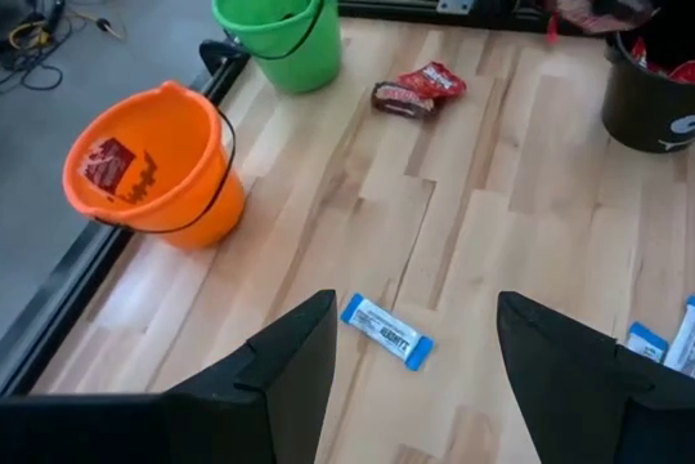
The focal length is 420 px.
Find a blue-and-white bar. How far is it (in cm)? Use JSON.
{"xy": [386, 331], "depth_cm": 41.5}
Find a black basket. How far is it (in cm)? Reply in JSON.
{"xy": [686, 84], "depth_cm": 37.5}
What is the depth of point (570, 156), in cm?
48.9
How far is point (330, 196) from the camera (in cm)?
51.8
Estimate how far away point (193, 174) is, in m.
0.39
